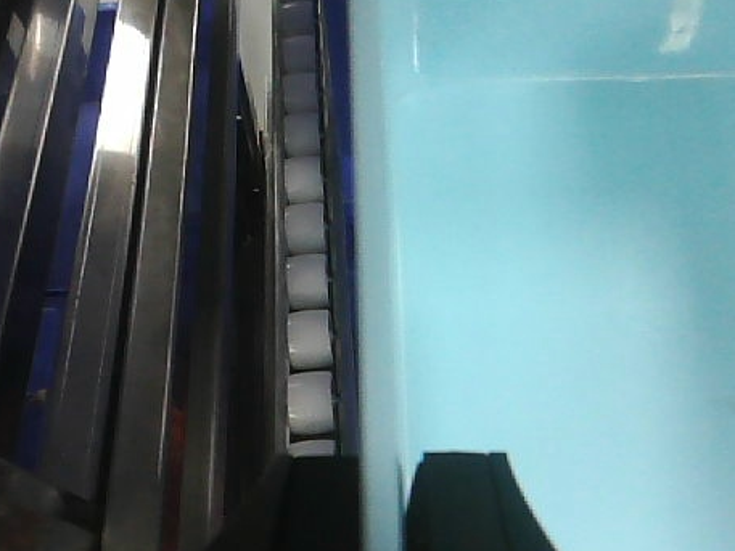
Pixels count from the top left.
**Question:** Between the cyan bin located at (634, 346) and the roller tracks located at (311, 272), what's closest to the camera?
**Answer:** Between the cyan bin located at (634, 346) and the roller tracks located at (311, 272), the one that comes first in depth is the cyan bin.

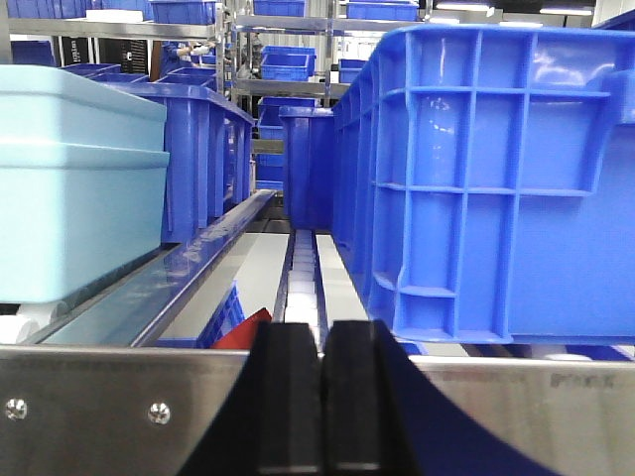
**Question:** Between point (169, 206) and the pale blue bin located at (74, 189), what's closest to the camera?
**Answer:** Between point (169, 206) and the pale blue bin located at (74, 189), the one that comes first in depth is the pale blue bin located at (74, 189).

